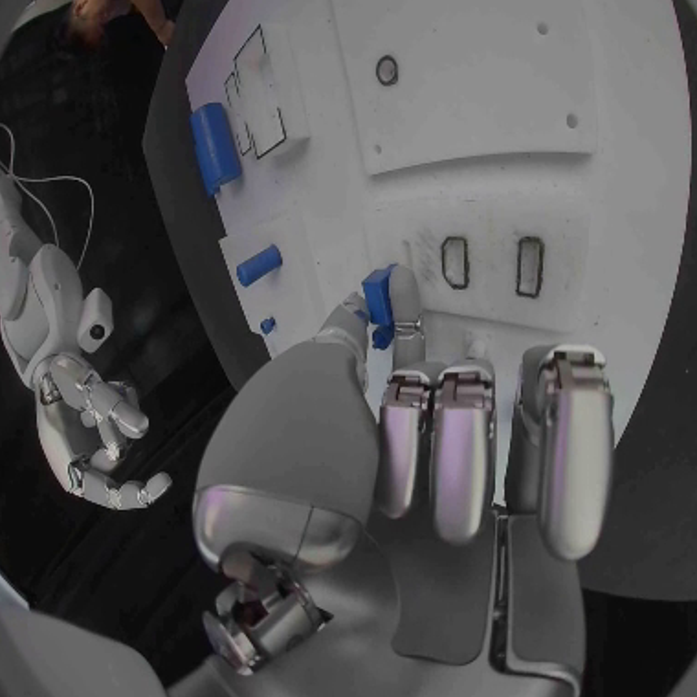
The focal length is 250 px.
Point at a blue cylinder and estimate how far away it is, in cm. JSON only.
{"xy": [265, 263], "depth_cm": 18.1}
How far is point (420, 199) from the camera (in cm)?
11.4
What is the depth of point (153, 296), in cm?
77.3
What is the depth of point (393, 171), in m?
0.12
